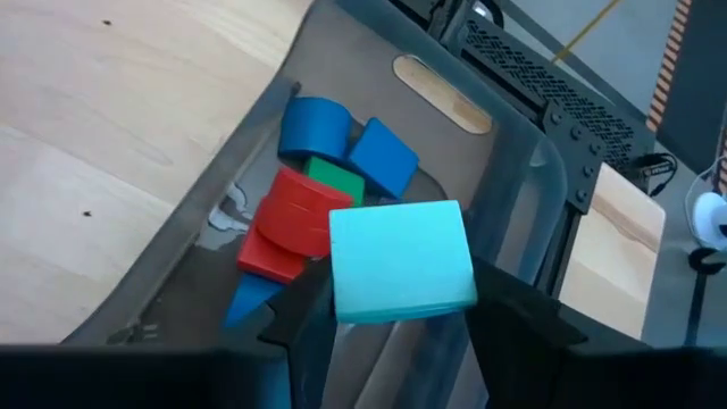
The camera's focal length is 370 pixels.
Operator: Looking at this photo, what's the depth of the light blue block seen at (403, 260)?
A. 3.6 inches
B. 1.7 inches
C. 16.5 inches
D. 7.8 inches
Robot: A. 3.6 inches
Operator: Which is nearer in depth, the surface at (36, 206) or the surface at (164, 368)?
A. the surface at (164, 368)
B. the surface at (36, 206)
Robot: A. the surface at (164, 368)
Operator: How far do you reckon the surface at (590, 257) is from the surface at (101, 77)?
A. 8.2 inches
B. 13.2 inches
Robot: B. 13.2 inches
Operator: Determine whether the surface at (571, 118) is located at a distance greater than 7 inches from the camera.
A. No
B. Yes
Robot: B. Yes
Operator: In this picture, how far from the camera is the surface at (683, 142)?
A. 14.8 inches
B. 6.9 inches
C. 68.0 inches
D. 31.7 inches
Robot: C. 68.0 inches
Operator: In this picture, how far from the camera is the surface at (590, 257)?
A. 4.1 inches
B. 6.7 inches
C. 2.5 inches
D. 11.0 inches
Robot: D. 11.0 inches
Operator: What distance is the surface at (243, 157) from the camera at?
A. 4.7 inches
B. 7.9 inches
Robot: B. 7.9 inches
